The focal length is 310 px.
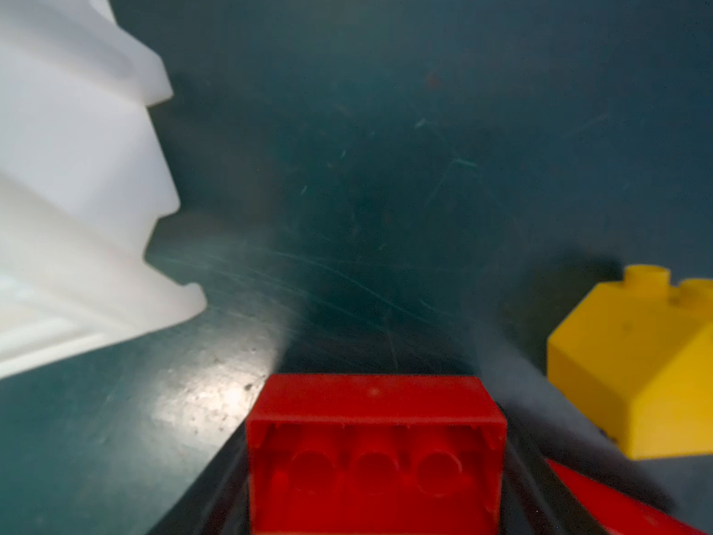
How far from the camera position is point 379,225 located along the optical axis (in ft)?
0.304

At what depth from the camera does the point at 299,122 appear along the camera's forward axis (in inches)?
3.43

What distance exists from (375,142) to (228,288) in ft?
0.201

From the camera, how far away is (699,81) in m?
0.084

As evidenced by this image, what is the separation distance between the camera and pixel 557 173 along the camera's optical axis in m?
0.090

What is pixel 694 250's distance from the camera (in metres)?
0.094

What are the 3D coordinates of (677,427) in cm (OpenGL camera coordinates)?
(7.2, -3.4, -7.0)

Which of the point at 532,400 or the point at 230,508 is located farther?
the point at 532,400

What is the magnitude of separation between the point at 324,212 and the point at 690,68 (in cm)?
11.3

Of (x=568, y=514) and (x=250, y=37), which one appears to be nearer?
(x=568, y=514)

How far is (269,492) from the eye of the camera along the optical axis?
7.5 cm

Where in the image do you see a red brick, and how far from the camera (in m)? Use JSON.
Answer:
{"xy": [374, 408], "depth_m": 0.077}

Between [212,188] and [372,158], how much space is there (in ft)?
0.158

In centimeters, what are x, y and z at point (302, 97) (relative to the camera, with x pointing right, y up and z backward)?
(-1.5, 4.6, -8.6)

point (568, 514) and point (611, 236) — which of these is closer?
point (568, 514)

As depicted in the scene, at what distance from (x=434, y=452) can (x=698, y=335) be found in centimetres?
6.4

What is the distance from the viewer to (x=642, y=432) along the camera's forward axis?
0.230 ft

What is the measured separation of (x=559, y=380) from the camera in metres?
0.094
